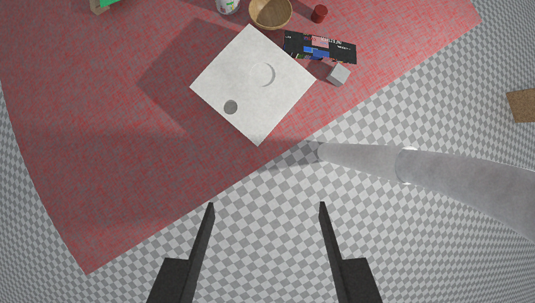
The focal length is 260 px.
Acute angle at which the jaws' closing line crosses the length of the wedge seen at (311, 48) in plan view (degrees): 2
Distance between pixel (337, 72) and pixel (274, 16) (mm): 190
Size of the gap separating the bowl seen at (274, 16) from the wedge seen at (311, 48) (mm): 11
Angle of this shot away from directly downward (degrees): 4
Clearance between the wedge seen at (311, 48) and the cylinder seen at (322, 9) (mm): 41
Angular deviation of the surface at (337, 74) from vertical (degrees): 89
